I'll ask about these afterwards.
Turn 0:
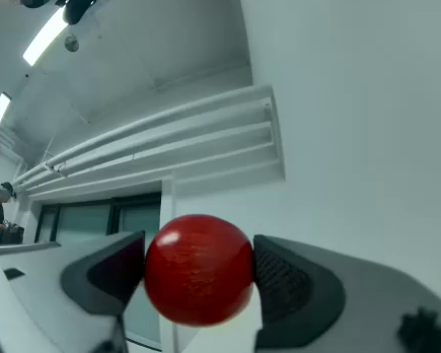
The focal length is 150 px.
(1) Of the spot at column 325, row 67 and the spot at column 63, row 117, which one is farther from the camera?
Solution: The spot at column 63, row 117, by depth.
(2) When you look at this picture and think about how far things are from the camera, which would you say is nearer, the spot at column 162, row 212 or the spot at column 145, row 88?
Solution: I'd say the spot at column 162, row 212.
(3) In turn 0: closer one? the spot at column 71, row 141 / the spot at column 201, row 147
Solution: The spot at column 201, row 147 sits closer.
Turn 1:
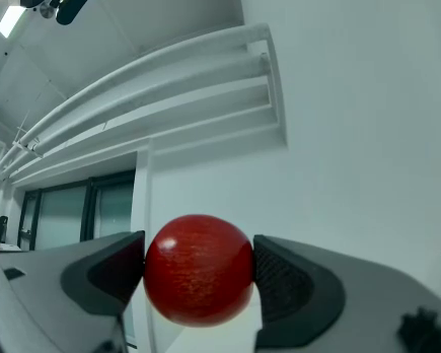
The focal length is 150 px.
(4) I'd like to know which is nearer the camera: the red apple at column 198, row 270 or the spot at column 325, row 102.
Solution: The red apple at column 198, row 270, by the look of it.
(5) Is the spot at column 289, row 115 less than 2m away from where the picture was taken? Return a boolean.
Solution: true
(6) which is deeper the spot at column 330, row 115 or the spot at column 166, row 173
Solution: That's the spot at column 166, row 173.
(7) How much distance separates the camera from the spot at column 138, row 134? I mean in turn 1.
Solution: 1.20m or so.
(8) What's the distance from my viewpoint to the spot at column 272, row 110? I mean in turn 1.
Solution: Roughly 1.02m from the viewpoint.
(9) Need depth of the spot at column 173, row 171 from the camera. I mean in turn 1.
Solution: I'd estimate 1.02m.
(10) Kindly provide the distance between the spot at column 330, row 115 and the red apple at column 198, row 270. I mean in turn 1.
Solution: The distance is about 0.59m.
